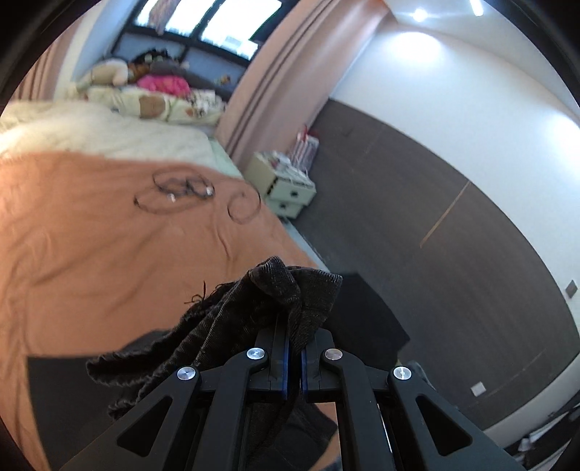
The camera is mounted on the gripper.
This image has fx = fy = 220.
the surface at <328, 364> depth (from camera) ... 7.3 centimetres
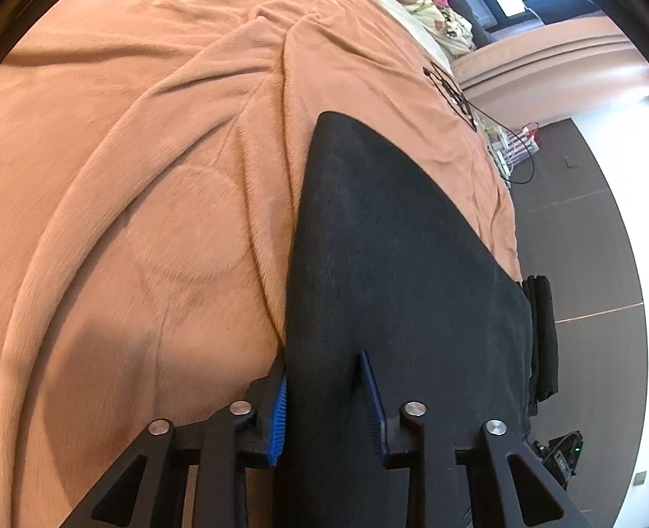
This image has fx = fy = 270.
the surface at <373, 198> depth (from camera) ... 15.8 centimetres
